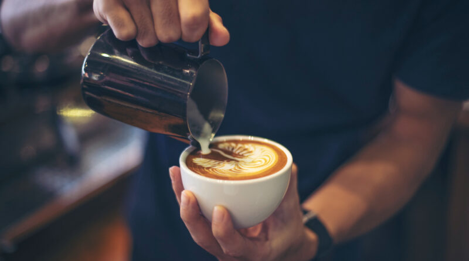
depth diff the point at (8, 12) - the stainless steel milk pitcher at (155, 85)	6.2in
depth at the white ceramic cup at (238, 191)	12.1in
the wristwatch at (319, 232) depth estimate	16.4in
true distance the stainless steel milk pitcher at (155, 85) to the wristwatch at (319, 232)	9.6in
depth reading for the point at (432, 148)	20.5in
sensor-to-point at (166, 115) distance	12.7in
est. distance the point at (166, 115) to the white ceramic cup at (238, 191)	3.5in
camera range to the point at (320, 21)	17.9in
